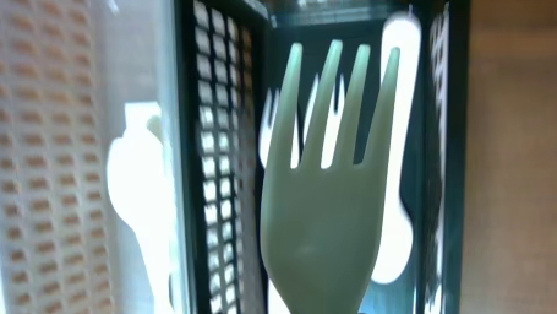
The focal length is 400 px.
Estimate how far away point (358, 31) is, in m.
0.237
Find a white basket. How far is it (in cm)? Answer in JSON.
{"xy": [63, 48], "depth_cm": 24.8}
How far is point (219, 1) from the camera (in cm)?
20.0
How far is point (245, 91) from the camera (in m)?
0.236
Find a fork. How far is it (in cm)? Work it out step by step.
Position in the image: (321, 202)
Edges: (261, 222), (380, 236)
Size in the image = √((380 − 261)² + (236 − 222)²) = 120 px
Actual size ≈ 2.6 cm
Depth = focal length × actual size ÷ size in the image = 400 × 2.6 ÷ 120 = 8.7 cm
